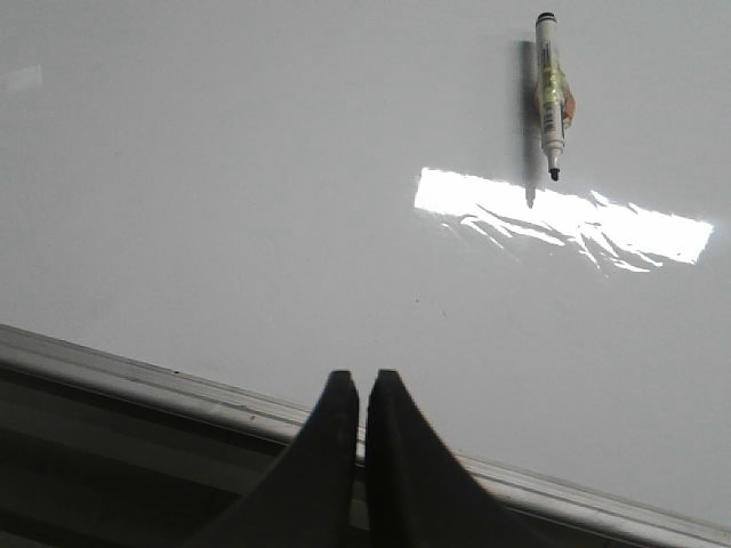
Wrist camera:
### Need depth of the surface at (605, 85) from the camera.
around 426 mm

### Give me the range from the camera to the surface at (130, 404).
around 309 mm

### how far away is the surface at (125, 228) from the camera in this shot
around 339 mm

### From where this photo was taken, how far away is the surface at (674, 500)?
around 324 mm

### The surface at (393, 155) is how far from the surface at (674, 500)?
around 267 mm

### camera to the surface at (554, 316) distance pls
around 355 mm

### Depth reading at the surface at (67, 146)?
around 352 mm

